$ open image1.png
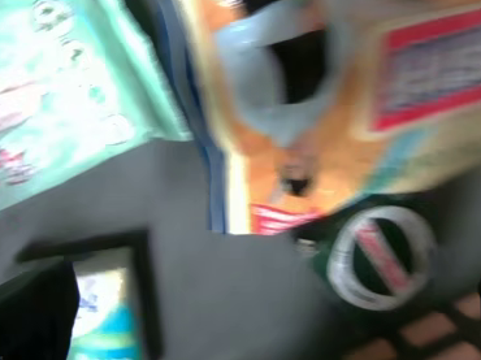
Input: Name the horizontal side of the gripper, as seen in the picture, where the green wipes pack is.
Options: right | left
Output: left
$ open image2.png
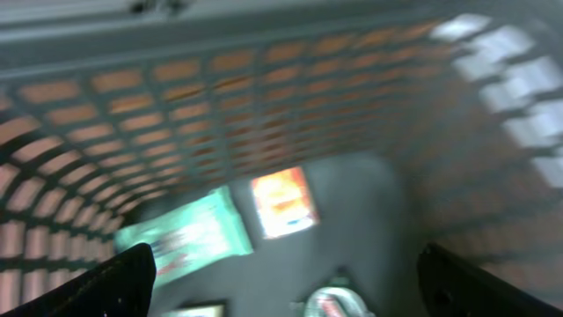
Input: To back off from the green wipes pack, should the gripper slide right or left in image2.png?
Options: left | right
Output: right
